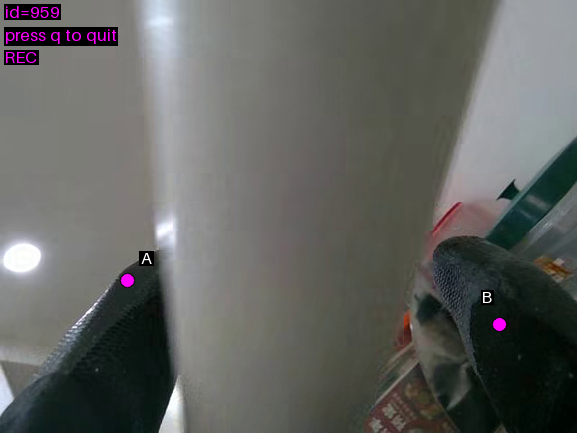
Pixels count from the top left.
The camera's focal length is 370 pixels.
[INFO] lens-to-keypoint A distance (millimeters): 68
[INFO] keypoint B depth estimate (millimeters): 69
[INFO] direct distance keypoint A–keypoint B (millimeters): 70
